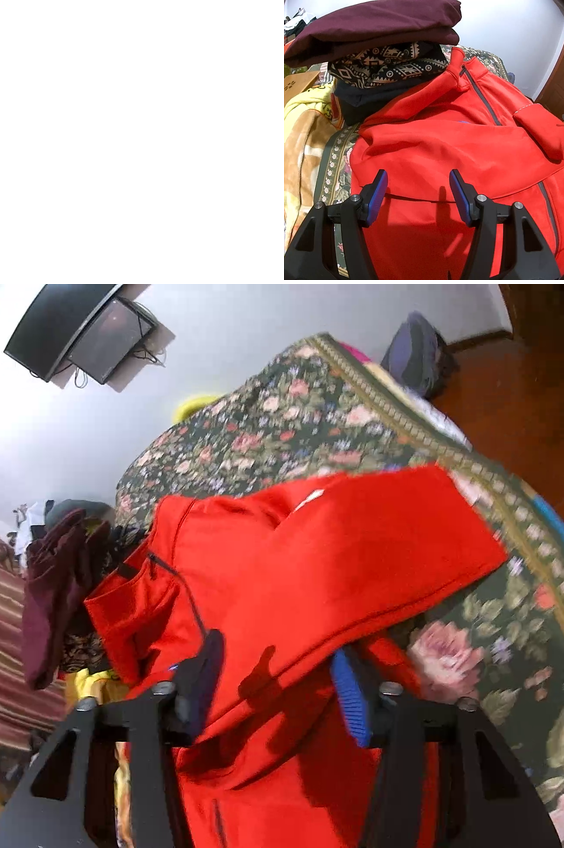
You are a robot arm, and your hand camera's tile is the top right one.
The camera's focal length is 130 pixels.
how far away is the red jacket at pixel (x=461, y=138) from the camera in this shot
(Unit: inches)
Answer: It's 8.6 inches away.
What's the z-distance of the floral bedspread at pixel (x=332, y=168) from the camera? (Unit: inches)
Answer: Roughly 8.6 inches from the viewpoint.
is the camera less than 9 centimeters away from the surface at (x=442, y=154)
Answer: no
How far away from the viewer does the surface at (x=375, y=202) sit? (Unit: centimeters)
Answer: About 7.8 centimeters from the camera.
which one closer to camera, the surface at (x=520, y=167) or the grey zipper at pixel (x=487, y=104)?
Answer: The surface at (x=520, y=167) is closer.
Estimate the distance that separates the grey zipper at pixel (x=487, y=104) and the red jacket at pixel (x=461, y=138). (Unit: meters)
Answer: Roughly 0.131 meters in a straight line.
